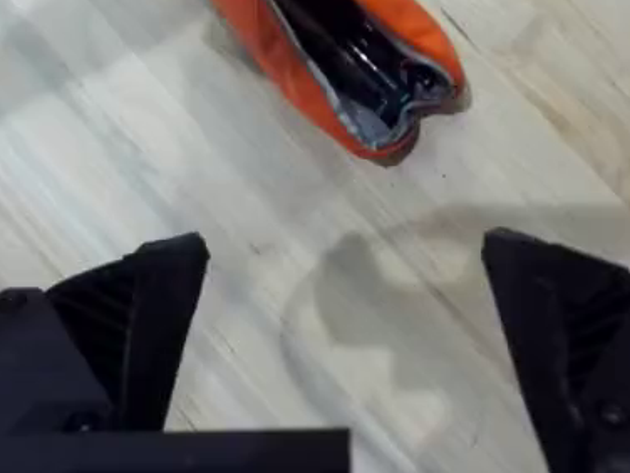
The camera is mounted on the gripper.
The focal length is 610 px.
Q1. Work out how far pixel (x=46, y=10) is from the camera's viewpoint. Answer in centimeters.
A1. 46.5

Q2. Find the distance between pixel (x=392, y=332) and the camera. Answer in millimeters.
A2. 433

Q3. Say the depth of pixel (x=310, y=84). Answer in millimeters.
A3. 355

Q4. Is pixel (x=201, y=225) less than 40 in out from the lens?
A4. yes

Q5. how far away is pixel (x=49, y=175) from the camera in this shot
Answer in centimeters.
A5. 47.4

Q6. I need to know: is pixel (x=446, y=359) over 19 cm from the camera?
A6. yes

